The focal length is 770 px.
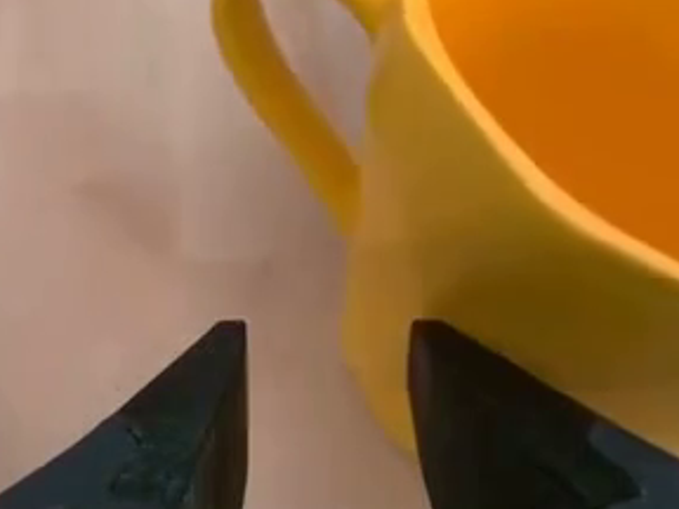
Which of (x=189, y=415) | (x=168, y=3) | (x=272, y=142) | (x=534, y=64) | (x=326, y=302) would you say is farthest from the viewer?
(x=168, y=3)

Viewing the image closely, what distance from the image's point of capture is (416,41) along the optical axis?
0.288ft

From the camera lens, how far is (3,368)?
0.154 m

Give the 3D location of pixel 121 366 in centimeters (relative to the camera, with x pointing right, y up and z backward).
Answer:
(-4.7, -2.4, -15.9)

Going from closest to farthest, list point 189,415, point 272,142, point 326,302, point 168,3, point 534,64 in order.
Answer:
point 189,415 → point 534,64 → point 326,302 → point 272,142 → point 168,3

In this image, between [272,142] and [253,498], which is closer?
[253,498]

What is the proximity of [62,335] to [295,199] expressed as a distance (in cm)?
6.5

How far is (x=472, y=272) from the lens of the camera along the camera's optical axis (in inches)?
3.77

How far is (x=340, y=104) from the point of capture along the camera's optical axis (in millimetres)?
206

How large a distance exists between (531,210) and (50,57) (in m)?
0.162

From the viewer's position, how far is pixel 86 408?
153mm

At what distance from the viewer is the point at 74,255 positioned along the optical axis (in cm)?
17.0

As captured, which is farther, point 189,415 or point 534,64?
point 534,64

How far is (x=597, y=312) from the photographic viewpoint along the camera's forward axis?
0.085 meters

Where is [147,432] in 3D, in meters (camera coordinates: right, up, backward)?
(-0.018, -0.016, -0.070)

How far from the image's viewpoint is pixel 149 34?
0.211m

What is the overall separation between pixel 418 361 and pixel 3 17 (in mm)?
168

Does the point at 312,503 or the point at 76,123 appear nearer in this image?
the point at 312,503

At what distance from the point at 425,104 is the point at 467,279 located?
0.023 metres

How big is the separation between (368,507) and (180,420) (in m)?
0.090

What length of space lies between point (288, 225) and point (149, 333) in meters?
0.043

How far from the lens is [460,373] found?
0.089 meters

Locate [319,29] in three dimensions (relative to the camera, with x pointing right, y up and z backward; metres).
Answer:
(-0.006, 0.066, -0.221)
